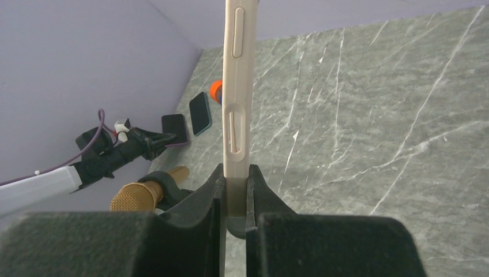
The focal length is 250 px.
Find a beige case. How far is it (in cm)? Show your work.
Pixel: (240, 34)
Endpoints: (222, 107), (251, 108)
Size in the image = sqrt((251 - 222)^2 + (108 - 107)^2) = 29 px
Physical size ≈ 1.2 cm
Distance = focal length * physical size / size in the image = 250 * 1.2 / 29 = 10.3 cm
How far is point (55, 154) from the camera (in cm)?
67.5
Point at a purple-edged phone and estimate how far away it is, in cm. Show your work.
Pixel: (173, 126)
Endpoints: (163, 132), (186, 128)
Size in the image = sqrt((186 - 163)^2 + (132 - 128)^2) = 23 px
Physical size ≈ 7.1 cm
Distance = focal length * physical size / size in the image = 250 * 7.1 / 23 = 77.2 cm
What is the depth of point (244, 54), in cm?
9.9
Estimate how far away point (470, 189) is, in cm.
34.7
